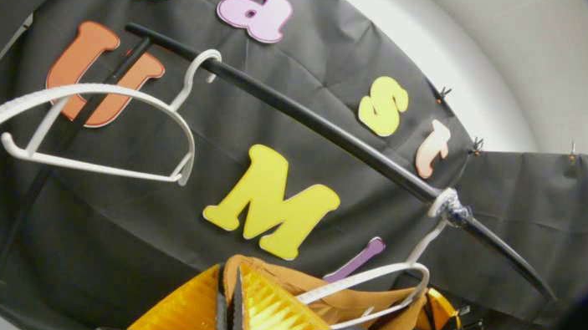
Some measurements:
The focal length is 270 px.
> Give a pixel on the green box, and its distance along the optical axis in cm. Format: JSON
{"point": null, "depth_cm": null}
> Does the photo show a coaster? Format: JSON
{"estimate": false}
